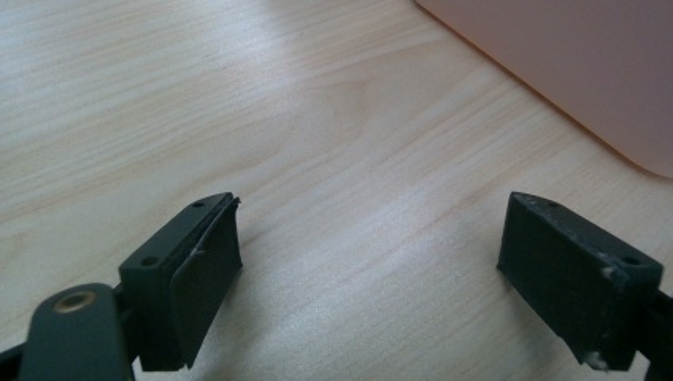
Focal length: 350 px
Operator: Measured from the camera, is the point at (294, 196) farther than the point at (83, 91)? Reply YES or NO.
Robot: NO
Operator: From the camera's viewpoint, is the point at (538, 353) closer in than the point at (527, 35)? Reply YES or NO.
Robot: YES
Operator: Is the point at (34, 35) nearer the camera than the point at (592, 135), or is it the reverse?
Robot: the point at (592, 135)
Operator: For the log: distance between the point at (596, 188) and the point at (538, 353)?
Robot: ~6.2 centimeters
Operator: Estimate the distance from the camera to the point at (596, 188).
Robot: ~11.8 centimeters
Operator: How much distance lies between the point at (83, 91) and the point at (527, 35), point to point?
Robot: ~17.4 centimeters
